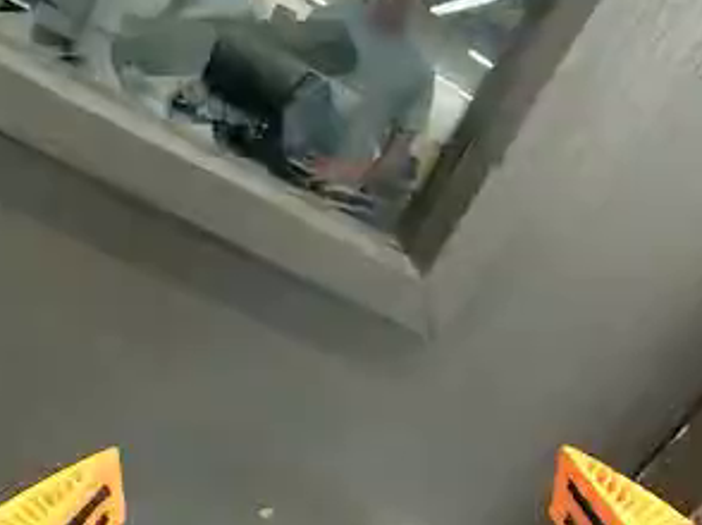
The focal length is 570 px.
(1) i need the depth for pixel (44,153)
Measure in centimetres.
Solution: 19.2 centimetres.
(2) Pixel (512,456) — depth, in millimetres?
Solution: 260 millimetres.
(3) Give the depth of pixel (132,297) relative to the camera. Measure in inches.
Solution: 8.3 inches.
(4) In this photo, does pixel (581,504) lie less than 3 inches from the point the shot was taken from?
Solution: Nope.
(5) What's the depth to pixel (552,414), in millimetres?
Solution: 256 millimetres.
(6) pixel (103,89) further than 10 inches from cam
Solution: Nope.
